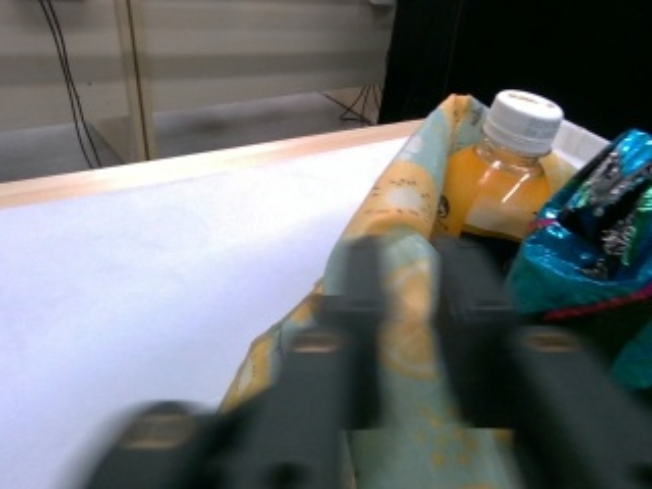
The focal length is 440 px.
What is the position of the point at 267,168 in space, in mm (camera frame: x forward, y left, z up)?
(467, 59, 79)

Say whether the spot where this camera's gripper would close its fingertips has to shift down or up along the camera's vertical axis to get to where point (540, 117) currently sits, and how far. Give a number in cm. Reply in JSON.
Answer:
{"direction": "up", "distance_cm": 6.3}

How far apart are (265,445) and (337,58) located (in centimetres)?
193.3

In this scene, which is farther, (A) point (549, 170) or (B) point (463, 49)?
(B) point (463, 49)

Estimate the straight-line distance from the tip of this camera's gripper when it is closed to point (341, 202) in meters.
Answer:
0.33

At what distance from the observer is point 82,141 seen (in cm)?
139.6

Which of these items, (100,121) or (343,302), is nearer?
(343,302)

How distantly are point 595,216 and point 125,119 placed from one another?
1540 mm

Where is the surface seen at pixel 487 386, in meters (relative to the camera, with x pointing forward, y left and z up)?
(0.075, -0.028, -0.025)

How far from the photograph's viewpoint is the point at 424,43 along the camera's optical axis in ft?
4.98

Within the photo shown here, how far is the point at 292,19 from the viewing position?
5.231 feet

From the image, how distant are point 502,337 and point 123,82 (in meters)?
1.51

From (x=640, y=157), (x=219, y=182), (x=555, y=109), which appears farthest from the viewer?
(x=219, y=182)

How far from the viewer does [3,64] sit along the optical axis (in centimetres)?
116.7

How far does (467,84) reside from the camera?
5.010 ft

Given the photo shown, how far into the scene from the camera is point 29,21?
1144 mm

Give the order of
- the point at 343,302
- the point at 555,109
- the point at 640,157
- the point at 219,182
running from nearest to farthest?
1. the point at 343,302
2. the point at 640,157
3. the point at 555,109
4. the point at 219,182

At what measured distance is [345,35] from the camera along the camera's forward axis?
1781 millimetres

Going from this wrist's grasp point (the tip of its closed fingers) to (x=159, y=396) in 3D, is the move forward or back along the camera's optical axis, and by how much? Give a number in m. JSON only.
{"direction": "forward", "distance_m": 0.135}

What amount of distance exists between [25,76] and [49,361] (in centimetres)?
124.1

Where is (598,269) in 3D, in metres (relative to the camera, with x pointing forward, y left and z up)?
(0.105, -0.068, -0.006)

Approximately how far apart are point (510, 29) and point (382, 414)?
1554mm

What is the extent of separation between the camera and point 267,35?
1573 millimetres

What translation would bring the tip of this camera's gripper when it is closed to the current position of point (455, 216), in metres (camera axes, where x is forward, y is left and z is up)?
(0.085, -0.039, 0.020)

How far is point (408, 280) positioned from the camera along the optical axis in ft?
0.30

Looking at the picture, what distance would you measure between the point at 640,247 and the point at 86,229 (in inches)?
14.22

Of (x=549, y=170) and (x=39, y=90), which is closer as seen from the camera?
(x=549, y=170)
